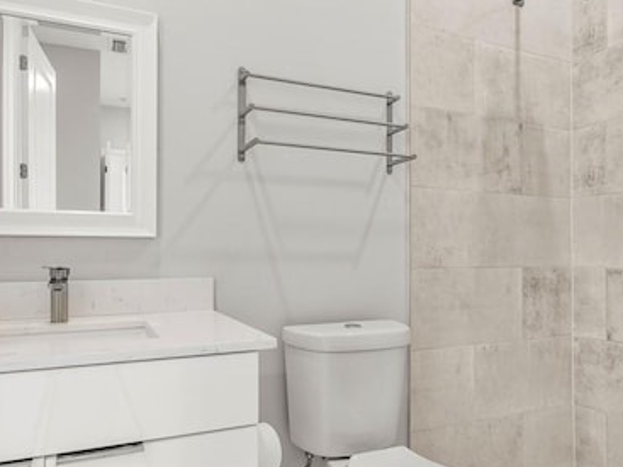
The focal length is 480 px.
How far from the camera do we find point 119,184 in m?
1.33

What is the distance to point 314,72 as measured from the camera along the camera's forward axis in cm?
162

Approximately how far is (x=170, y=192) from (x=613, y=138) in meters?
1.68

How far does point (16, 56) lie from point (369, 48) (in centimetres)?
110

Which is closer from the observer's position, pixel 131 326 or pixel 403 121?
pixel 131 326

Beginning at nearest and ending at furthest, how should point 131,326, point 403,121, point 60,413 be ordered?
point 60,413, point 131,326, point 403,121

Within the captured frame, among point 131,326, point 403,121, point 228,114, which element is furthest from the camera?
point 403,121

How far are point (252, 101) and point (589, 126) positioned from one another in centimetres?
140

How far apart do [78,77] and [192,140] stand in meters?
0.35

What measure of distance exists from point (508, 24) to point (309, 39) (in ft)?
2.85

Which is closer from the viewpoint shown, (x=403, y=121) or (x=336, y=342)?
(x=336, y=342)

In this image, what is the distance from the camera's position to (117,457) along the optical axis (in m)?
0.84

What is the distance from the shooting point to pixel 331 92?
5.41ft

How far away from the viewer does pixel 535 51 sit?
79.9 inches

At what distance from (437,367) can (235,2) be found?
55.2 inches

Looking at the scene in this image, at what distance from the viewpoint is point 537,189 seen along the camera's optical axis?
6.57 ft

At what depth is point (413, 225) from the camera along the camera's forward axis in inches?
68.7

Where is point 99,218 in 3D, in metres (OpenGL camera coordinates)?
(-0.59, 0.04, -1.30)

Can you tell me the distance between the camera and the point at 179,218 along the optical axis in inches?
55.4

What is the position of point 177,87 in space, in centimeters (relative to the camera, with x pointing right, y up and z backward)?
(-40, 43, -142)

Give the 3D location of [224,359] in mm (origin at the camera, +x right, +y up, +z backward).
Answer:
(-174, -250, -937)

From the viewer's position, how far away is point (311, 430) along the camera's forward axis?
1388mm

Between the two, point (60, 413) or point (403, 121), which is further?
point (403, 121)
